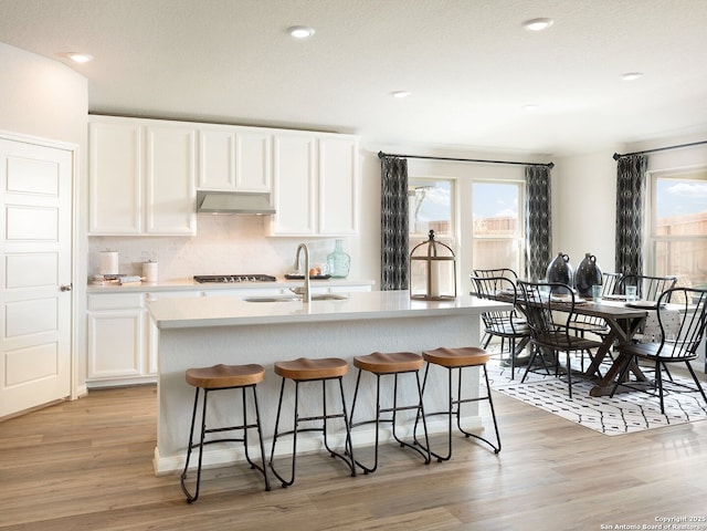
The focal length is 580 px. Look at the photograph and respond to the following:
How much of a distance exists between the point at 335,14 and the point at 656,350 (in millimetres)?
3507

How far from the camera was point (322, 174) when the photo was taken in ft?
19.8

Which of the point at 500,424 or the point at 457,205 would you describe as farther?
the point at 457,205

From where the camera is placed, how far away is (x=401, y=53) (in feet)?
12.6

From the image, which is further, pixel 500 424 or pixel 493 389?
pixel 493 389

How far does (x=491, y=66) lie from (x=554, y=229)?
416 cm

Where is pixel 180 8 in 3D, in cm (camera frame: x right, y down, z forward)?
(-94, -140, 315)

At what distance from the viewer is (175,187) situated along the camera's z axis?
550cm

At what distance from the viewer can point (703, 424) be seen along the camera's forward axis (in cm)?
408

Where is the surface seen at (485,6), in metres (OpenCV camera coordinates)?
(0.71, -1.39, 3.11)

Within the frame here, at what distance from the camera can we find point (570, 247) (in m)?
7.58

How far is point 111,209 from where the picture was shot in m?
5.27

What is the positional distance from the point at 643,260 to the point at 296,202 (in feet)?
13.0

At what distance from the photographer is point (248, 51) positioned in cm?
382

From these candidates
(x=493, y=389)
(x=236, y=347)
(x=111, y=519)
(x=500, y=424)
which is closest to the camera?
(x=111, y=519)

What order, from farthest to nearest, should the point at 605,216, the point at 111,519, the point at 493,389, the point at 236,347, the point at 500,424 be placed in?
the point at 605,216
the point at 493,389
the point at 500,424
the point at 236,347
the point at 111,519

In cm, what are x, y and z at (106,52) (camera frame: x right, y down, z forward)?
(-165, -142, 388)

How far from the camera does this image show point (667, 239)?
6.44 meters

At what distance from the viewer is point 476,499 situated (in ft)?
9.34

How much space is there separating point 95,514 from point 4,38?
3034 mm

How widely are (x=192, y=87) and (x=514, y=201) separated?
461 centimetres

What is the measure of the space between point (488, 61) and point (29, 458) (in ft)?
12.6

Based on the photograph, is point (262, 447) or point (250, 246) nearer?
point (262, 447)
